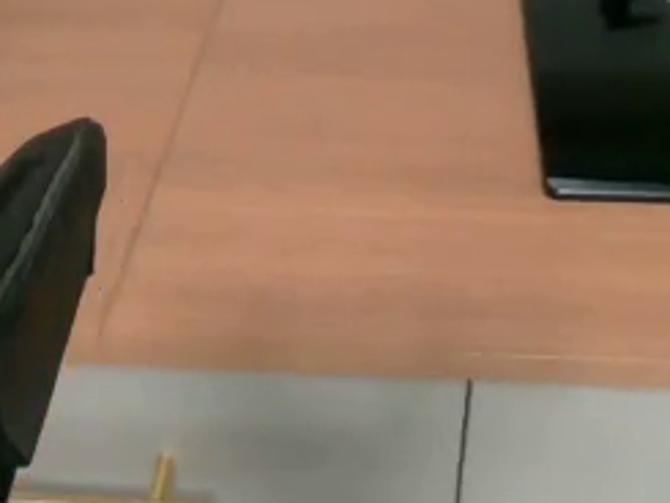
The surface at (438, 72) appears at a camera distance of 20.3 in.
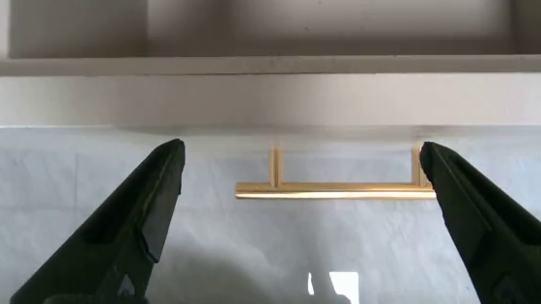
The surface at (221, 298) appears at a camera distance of 26.8 in.
